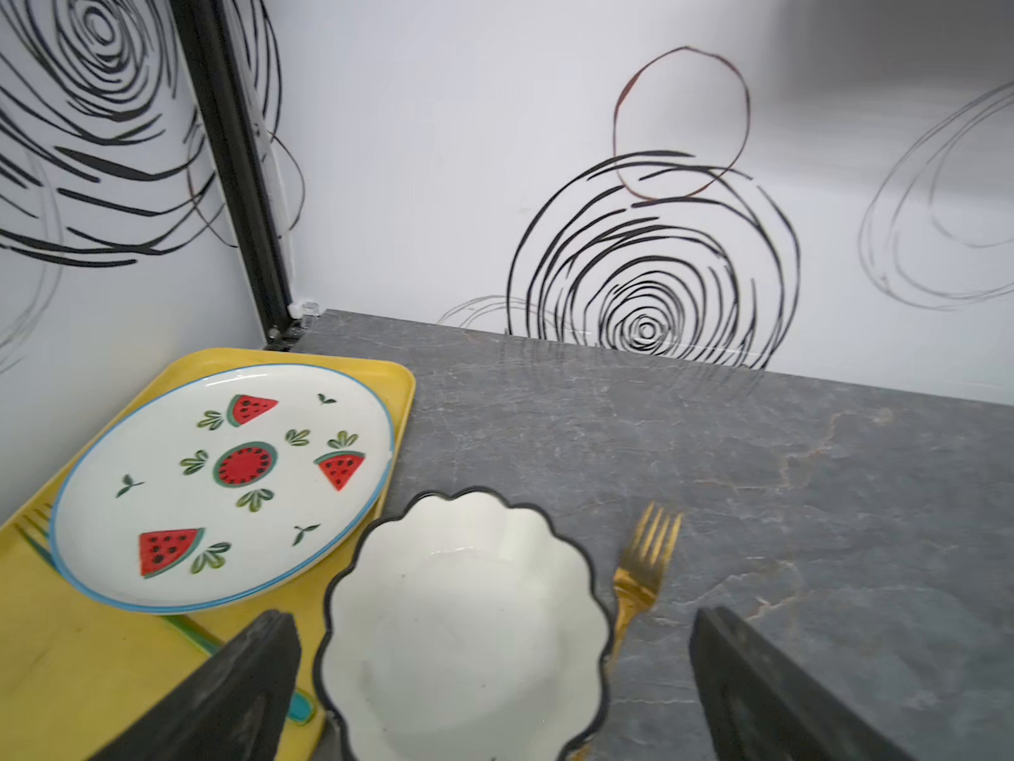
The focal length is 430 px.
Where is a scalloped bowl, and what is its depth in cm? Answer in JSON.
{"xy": [464, 651], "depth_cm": 22.7}
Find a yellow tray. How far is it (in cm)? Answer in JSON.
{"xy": [25, 672], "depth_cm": 21.2}
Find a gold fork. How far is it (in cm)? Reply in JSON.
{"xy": [650, 550], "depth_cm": 28.8}
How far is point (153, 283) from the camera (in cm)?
36.4
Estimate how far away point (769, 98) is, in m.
0.375
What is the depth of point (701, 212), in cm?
42.9
